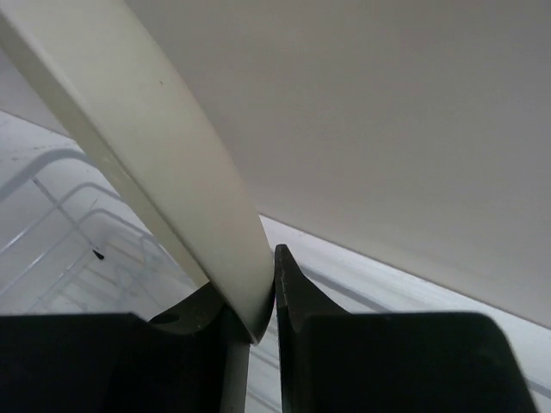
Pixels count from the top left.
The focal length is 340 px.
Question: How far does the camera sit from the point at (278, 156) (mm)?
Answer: 293 mm

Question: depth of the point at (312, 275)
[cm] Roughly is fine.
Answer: 33 cm

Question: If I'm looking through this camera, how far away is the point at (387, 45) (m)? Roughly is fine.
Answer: 0.19 m

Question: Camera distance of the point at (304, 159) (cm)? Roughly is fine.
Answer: 28 cm

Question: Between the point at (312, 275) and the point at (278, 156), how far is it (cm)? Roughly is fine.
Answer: 12 cm

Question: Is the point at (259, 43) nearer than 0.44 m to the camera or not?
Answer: yes

